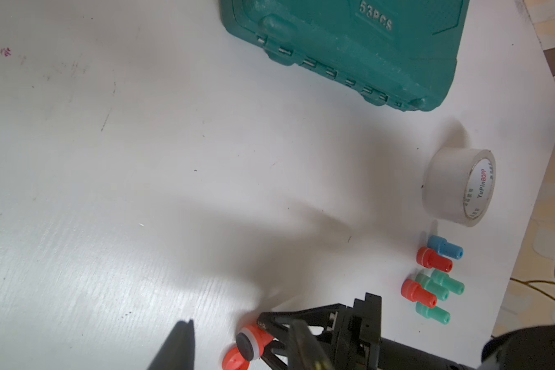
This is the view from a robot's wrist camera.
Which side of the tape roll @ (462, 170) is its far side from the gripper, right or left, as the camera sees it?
right
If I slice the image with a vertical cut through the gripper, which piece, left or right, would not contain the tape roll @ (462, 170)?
left
